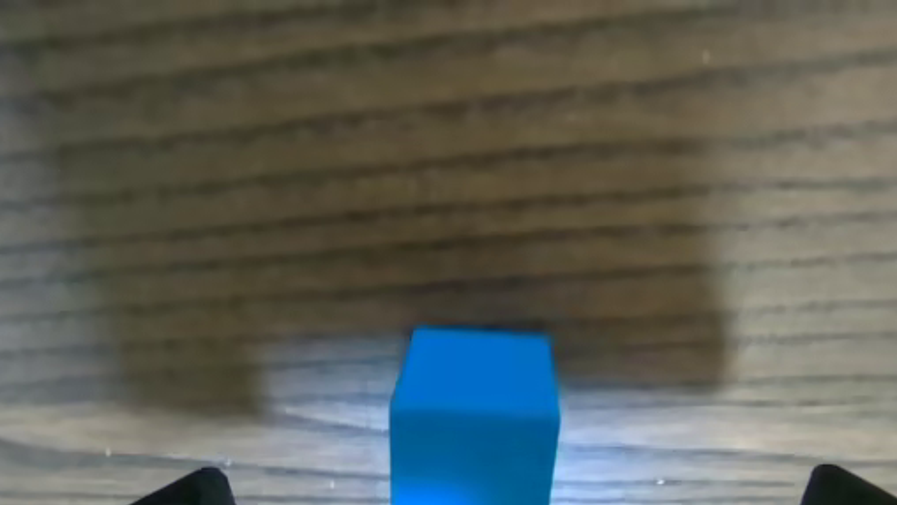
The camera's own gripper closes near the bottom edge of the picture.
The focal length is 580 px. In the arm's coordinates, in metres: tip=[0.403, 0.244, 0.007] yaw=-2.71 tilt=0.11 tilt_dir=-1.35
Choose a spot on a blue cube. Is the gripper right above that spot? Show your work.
Blue cube: at (474, 433)
Going straight down, the gripper lands at: (511, 501)
Error right in the picture ≈ -0.006 m
Error up in the picture ≈ 0.016 m
Picture right, in the arm's axes = (cos(yaw), sin(yaw)) = (cos(-2.71), sin(-2.71)) = (-0.908, -0.418)
Picture up, in the arm's axes = (-sin(yaw), cos(yaw)) = (0.418, -0.908)
Move = error right * picture right + error up * picture up = -0.006 * (-0.908, -0.418) + 0.016 * (0.418, -0.908) = (0.012, -0.012) m
Target = tip + move = (0.403, 0.244) + (0.012, -0.012) = (0.415, 0.232) m
Length of the move = sqrt(0.012^2 + (-0.012)^2) = 0.017 m
Lined up (within 0.02 m)? 0.017 < 0.02, so yes
